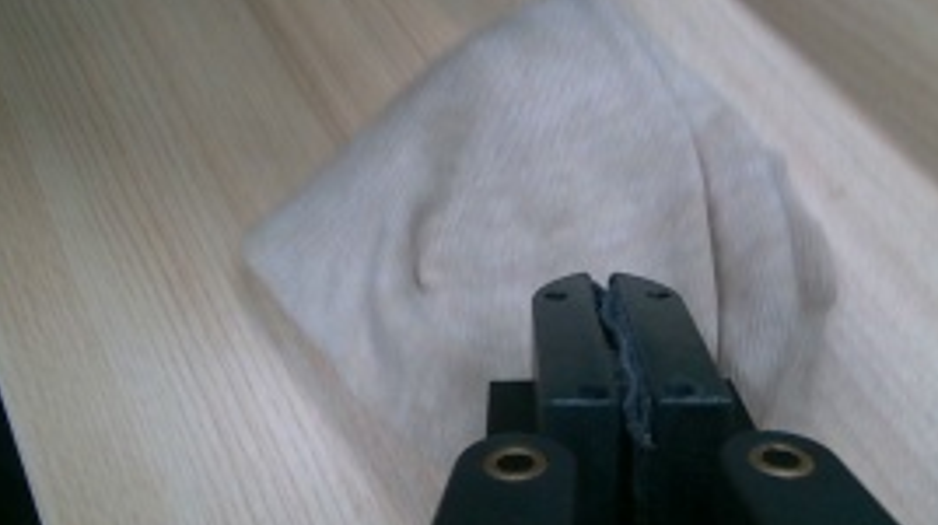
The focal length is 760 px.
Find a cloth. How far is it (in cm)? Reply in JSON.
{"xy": [558, 159], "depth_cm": 14.9}
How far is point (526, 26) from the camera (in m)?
0.17
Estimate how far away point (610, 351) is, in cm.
7.6
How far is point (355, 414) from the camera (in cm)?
14.1
